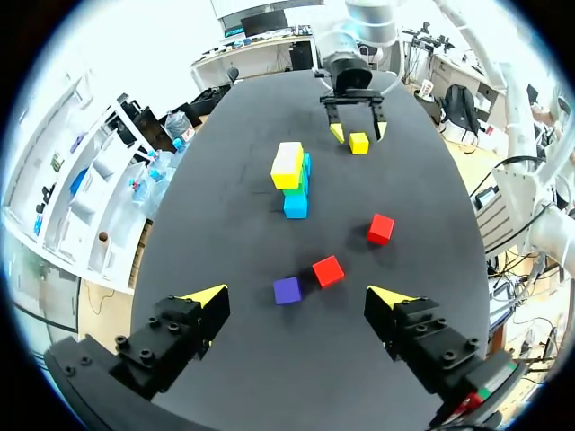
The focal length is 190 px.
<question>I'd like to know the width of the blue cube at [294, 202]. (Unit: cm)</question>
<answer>3.2cm</answer>
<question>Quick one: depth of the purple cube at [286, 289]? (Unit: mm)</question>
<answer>220mm</answer>
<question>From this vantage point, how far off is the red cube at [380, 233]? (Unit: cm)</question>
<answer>23.5cm</answer>
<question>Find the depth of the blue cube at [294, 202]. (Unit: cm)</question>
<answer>27.3cm</answer>
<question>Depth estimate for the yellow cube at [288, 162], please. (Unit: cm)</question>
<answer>23.4cm</answer>
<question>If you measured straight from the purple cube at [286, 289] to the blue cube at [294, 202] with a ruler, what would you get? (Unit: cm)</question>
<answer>12.3cm</answer>
